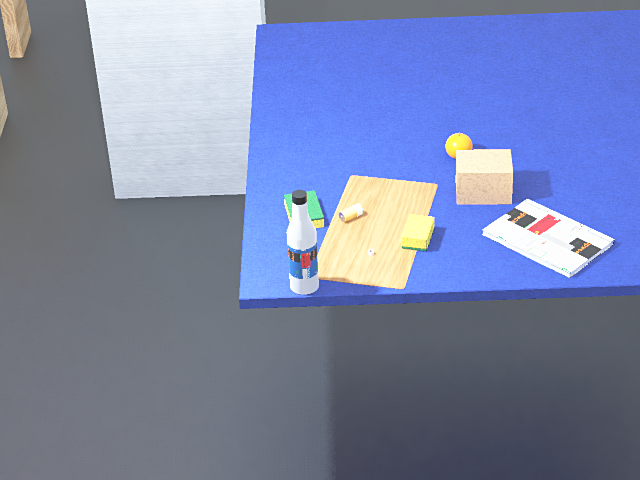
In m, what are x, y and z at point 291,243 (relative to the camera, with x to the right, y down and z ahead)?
(-0.058, 0.007, 2.879)

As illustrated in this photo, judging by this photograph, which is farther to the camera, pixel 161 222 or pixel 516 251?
pixel 161 222

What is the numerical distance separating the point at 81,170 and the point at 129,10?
2.415 ft

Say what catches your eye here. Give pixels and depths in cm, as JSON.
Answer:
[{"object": "battery", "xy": [350, 213], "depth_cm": 313.9}, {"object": "sponge", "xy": [417, 232], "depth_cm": 304.9}]

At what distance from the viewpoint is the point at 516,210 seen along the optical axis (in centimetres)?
313.9

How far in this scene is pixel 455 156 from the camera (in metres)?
3.31

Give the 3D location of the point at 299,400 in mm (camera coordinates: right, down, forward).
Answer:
(-54, 424, 3765)

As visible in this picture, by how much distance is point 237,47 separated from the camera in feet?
13.94

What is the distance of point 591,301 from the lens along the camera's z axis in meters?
4.05

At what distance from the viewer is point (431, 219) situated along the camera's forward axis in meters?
3.09

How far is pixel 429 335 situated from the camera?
3.96 metres

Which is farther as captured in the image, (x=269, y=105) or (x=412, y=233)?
(x=269, y=105)

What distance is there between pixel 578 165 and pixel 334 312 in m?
1.01

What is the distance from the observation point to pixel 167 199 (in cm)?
455.7

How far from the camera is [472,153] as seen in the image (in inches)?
125.98

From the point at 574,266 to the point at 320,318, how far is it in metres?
1.21

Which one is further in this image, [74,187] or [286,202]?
[74,187]

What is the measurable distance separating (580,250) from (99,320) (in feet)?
5.25
